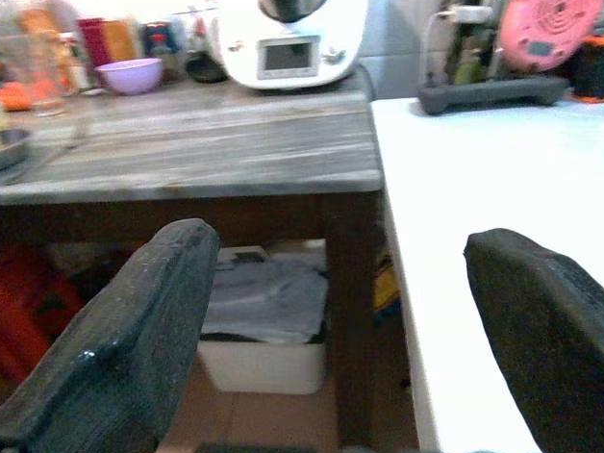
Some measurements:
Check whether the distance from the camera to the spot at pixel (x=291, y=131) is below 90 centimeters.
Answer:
Yep
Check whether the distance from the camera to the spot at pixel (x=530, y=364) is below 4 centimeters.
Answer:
Nope
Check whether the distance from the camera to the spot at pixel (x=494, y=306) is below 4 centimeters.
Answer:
Nope
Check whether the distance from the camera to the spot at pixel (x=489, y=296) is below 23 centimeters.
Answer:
Yep
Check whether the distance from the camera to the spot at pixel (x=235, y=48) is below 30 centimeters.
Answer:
Nope
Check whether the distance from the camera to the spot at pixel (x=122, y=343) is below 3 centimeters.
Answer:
Nope
